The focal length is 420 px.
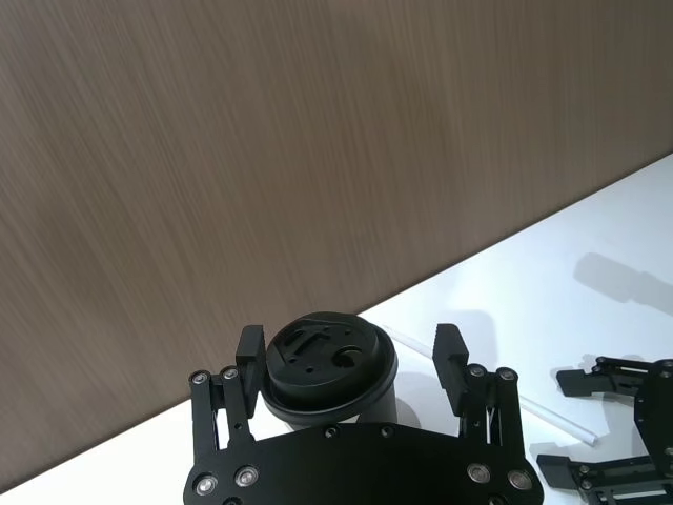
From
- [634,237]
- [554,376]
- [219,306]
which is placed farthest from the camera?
[634,237]

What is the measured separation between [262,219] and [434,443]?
1.031 ft

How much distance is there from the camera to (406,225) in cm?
48.1

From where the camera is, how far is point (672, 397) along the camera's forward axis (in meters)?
0.240

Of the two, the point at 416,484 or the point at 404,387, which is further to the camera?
the point at 404,387

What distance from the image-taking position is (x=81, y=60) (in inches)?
12.02

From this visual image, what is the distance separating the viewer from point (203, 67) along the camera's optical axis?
34.2 cm

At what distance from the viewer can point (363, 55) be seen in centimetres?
39.8

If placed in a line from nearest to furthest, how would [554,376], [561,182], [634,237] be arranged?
[554,376]
[634,237]
[561,182]

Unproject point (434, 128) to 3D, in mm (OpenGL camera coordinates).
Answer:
(110, 139, -458)

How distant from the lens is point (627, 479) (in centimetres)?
22.2

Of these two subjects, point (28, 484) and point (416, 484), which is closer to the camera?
point (416, 484)

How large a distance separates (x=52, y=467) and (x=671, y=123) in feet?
3.037

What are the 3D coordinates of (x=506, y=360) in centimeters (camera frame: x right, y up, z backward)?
(14.9, -9.2, -35.9)

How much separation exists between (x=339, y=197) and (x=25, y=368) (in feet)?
1.054

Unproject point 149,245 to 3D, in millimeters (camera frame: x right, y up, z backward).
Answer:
(-164, 8, -365)

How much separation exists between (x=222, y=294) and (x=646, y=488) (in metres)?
0.345

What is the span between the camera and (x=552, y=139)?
54.1 cm

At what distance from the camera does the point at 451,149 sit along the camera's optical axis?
476mm

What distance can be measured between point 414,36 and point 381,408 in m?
0.360

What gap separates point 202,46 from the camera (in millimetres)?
337

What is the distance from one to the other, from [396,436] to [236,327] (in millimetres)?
324

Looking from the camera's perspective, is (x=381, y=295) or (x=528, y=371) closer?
(x=528, y=371)
